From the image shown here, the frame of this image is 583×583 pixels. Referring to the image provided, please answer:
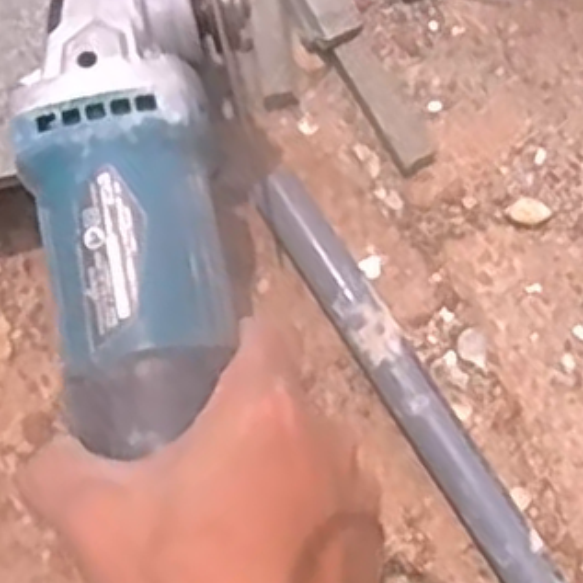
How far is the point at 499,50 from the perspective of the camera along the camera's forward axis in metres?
0.53

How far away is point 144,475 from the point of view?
32.5cm

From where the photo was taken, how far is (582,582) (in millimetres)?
482

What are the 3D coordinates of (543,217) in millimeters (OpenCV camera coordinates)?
(113, -33, 503)

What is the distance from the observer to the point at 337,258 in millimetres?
489

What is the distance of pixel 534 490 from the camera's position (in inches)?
19.36

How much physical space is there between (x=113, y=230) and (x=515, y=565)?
0.733 feet

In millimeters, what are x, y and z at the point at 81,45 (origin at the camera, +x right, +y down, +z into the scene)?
(-69, -81, 372)

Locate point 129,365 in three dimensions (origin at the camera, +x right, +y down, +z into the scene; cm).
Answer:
(-4.9, 2.2, 34.8)

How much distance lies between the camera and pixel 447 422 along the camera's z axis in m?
0.47

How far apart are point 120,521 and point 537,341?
0.798 ft

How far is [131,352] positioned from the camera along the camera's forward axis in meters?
0.35

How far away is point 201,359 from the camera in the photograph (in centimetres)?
35.0

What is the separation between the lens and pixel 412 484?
19.45 inches
